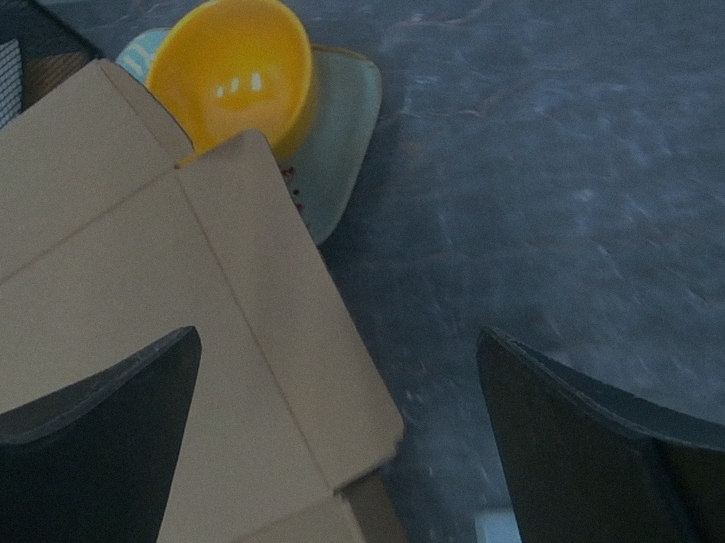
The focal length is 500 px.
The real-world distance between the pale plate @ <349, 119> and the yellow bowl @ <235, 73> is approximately 0.079 meters.
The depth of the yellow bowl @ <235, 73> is 0.311 meters.
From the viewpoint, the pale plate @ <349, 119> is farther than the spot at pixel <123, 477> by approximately 0.213 meters.
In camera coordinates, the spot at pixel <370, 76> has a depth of 0.301 meters.
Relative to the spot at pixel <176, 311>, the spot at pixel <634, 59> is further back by 0.038 meters.
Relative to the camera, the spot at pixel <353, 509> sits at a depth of 0.228 meters.
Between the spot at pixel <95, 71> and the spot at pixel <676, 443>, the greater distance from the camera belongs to the spot at pixel <95, 71>.
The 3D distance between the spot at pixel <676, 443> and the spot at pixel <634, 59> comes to 0.286 meters.
